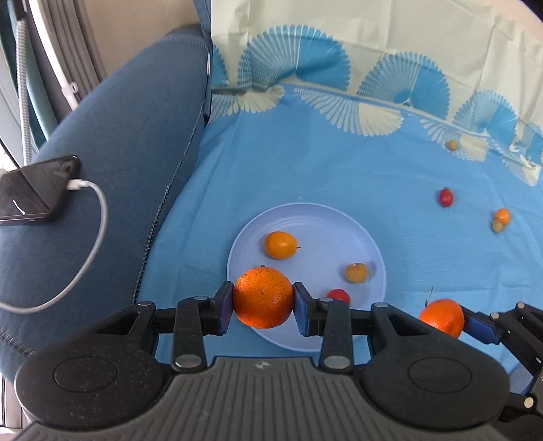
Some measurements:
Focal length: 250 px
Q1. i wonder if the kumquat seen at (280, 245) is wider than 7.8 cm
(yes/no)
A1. No.

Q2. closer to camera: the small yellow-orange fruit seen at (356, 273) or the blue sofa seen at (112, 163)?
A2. The blue sofa.

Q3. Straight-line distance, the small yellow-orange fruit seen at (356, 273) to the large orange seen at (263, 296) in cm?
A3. 19.5 cm.

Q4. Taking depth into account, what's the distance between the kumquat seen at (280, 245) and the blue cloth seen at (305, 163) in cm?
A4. 17.2 cm.

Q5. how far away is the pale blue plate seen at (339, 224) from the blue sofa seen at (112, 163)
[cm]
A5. 28.6 cm.

